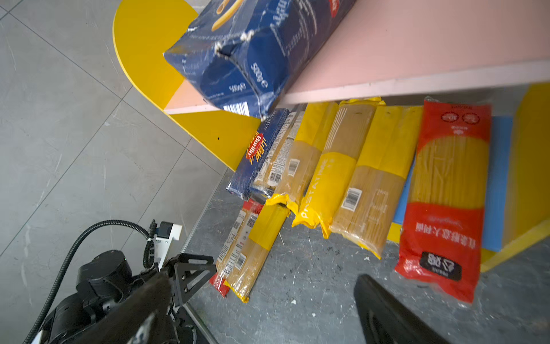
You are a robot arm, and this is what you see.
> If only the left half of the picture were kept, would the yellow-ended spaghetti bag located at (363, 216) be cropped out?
yes
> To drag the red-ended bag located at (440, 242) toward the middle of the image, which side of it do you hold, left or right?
left
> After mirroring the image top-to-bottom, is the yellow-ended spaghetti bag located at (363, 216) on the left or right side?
right
